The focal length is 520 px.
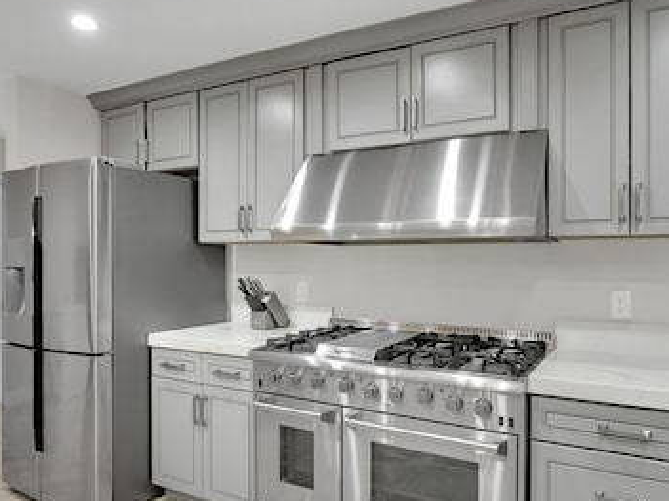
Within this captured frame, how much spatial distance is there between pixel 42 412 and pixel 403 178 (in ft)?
7.83

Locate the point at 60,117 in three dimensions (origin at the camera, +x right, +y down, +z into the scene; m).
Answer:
(-1.78, -0.87, 3.55)

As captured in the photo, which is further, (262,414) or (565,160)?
(262,414)

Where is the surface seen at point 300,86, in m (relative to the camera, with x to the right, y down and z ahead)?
(-0.18, -0.90, 2.87)

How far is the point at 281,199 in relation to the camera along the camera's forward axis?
2.95 metres

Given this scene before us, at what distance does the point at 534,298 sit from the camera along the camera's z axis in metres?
2.50

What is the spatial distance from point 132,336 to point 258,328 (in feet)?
2.31

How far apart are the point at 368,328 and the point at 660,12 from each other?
2026 millimetres

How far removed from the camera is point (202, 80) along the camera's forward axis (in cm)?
320

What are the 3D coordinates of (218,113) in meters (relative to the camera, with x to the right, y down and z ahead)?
(-0.69, -0.82, 3.19)

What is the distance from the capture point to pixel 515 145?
221 centimetres

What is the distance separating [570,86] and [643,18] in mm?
355

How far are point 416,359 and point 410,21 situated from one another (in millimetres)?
1560

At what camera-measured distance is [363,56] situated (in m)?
2.66

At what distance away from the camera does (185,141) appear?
333cm

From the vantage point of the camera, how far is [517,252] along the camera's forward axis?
2545 millimetres

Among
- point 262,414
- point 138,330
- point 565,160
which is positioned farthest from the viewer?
point 138,330

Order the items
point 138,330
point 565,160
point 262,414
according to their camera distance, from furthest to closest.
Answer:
point 138,330 > point 262,414 > point 565,160

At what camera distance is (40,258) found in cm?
301

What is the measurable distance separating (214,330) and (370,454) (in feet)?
4.41

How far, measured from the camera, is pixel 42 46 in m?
2.92
